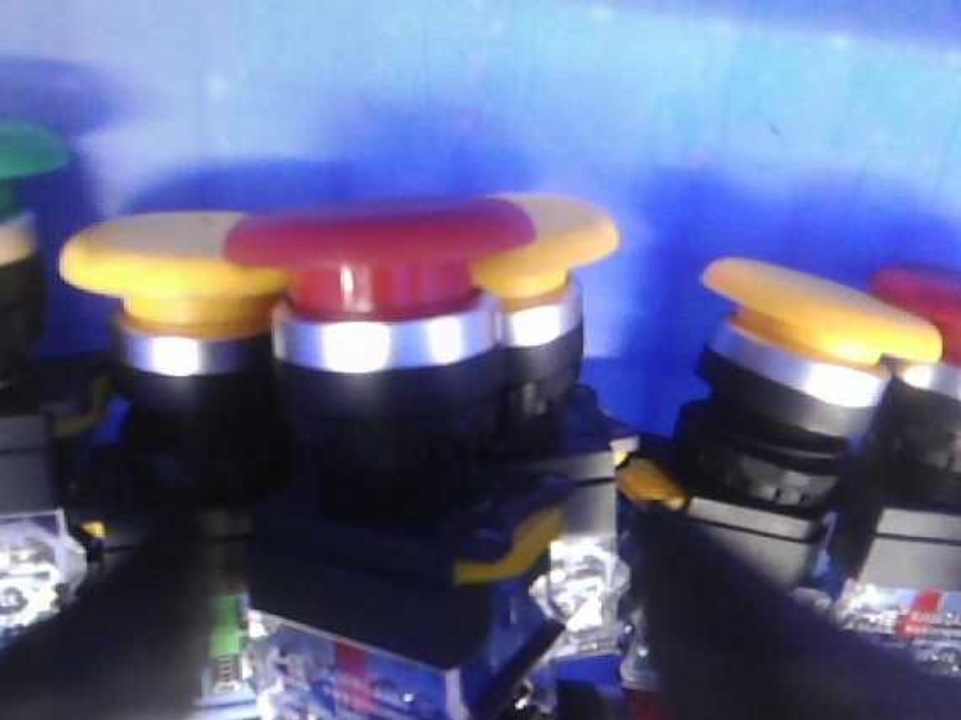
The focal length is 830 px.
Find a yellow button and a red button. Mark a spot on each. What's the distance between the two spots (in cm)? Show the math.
Yellow button: at (809, 314), depth ≈ 13.1 cm
Red button: at (390, 258), depth ≈ 8.8 cm
Offset in the image plane ≈ 6.4 cm
Depth offset = 13.1 - 8.8 = 4.3 cm
Straight-line distance = sqrt(offset in the image plane^2 + depth offset^2) = sqrt(6.4^2 + 4.3^2) = 7.7 cm
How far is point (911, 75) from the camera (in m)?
0.153
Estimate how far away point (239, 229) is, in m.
0.093
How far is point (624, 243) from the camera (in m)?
0.154
